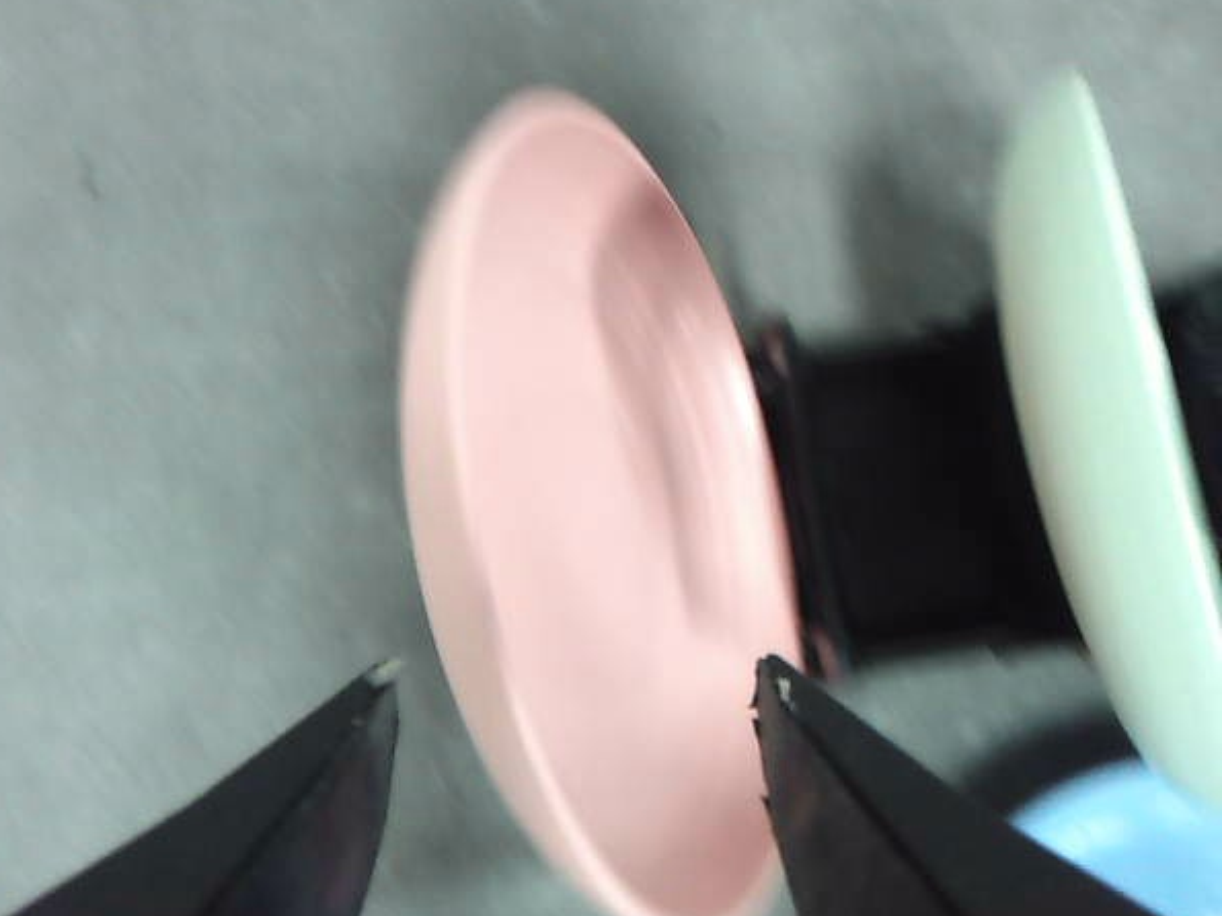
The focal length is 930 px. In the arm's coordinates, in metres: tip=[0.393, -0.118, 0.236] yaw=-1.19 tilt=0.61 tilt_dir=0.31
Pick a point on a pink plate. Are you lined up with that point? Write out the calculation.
Pink plate: at (586, 590)
Spot straight below the gripper: (555, 700)
Error right in the image ≈ 0.007 m
Error up in the image ≈ 0.027 m
Image right, in the arm's axes = (cos(yaw), sin(yaw)) = (cos(-1.19), sin(-1.19)) = (0.372, -0.928)
Image up, in the arm's axes = (-sin(yaw), cos(yaw)) = (0.928, 0.372)
Move = error right × image right + error up × image up = 0.007 × (0.372, -0.928) + 0.027 × (0.928, 0.372) = (0.028, 0.004) m
Goal = tip + move = (0.393, -0.118) + (0.028, 0.004) = (0.421, -0.114) m
Length of the move = √(0.028² + 0.004²) = 0.028 m
Lined up (within 0.02 m)? 0.028 ≥ 0.02, so no
